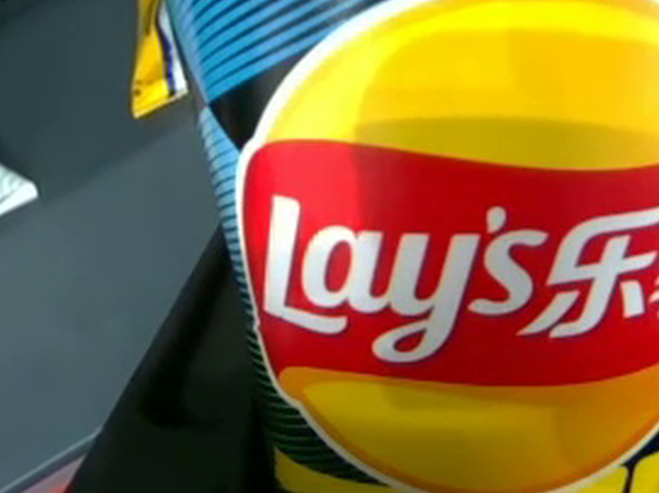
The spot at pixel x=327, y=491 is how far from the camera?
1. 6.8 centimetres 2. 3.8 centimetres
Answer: 1. 6.8 centimetres
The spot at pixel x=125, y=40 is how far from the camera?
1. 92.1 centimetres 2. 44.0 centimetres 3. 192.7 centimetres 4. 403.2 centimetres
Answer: 2. 44.0 centimetres
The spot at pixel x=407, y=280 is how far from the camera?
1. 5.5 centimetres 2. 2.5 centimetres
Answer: 1. 5.5 centimetres
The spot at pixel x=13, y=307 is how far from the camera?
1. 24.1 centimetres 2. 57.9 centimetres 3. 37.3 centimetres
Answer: 3. 37.3 centimetres
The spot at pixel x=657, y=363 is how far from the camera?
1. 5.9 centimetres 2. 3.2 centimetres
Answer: 1. 5.9 centimetres
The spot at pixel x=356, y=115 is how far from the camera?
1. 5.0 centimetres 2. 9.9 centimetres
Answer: 1. 5.0 centimetres
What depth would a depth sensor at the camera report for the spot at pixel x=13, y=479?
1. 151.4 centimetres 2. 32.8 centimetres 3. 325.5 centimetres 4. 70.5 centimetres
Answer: 2. 32.8 centimetres
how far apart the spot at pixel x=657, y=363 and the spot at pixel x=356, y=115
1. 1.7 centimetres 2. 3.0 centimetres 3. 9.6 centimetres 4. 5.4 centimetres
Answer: 2. 3.0 centimetres
